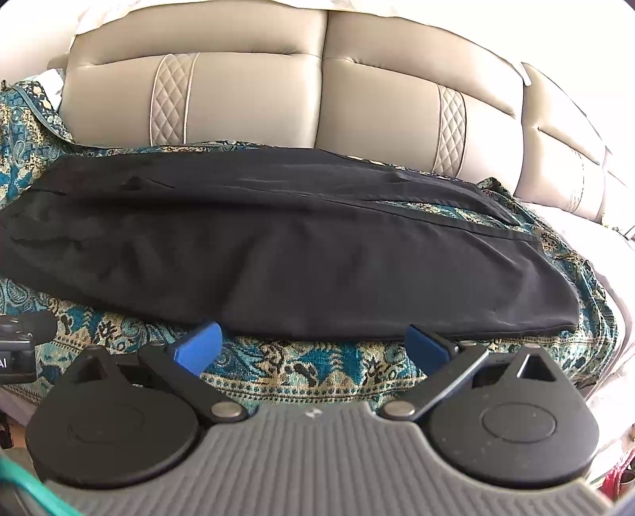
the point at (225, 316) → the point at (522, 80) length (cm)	106
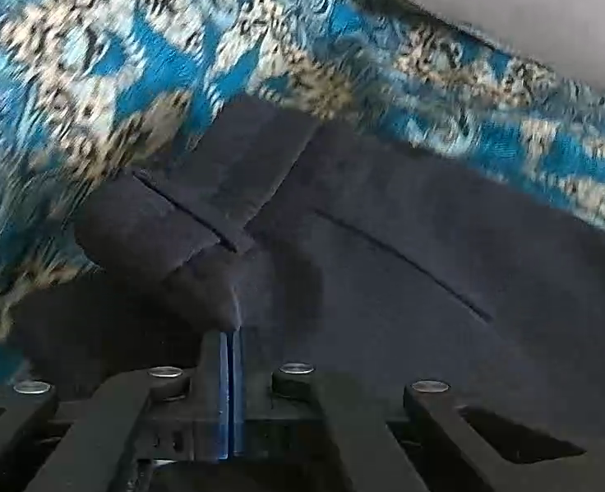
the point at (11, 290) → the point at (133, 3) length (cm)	16
